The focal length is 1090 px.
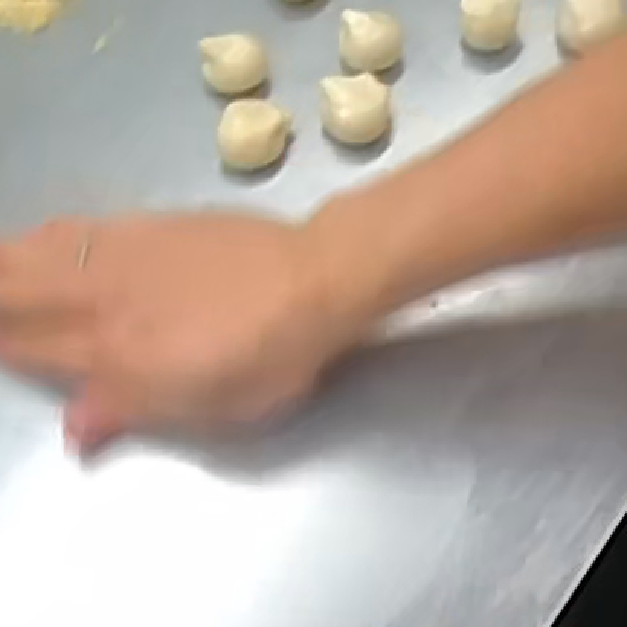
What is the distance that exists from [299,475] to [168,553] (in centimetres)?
5.9

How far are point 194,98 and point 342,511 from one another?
254 mm

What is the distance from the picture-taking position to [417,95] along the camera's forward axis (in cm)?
58.0

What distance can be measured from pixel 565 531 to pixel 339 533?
0.295 ft

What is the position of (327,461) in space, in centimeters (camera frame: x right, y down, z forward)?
(0.6, 6.1, 46.9)

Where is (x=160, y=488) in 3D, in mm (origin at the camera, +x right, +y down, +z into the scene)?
(-62, 71, 473)

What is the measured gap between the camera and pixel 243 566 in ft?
1.482

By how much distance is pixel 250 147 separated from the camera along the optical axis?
1.818 feet

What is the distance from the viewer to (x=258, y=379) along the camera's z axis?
0.448 meters

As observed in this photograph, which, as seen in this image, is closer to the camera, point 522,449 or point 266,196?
point 522,449

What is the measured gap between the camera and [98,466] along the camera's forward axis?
48.0 centimetres

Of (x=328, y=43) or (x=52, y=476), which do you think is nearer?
(x=52, y=476)

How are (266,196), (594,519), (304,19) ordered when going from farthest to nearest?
(304,19), (266,196), (594,519)

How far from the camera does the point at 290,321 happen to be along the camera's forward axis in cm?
43.8

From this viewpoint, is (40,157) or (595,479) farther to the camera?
(40,157)

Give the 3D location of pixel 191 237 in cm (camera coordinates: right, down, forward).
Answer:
(-5.1, -3.3, 47.0)

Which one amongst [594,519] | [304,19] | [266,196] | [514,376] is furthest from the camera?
[304,19]

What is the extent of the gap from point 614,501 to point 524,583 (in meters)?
0.050

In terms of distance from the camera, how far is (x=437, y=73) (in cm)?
58.9

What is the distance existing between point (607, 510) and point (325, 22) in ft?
1.057

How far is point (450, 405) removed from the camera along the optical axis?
1.585ft

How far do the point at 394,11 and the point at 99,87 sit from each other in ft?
0.559

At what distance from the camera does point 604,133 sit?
1.263 feet
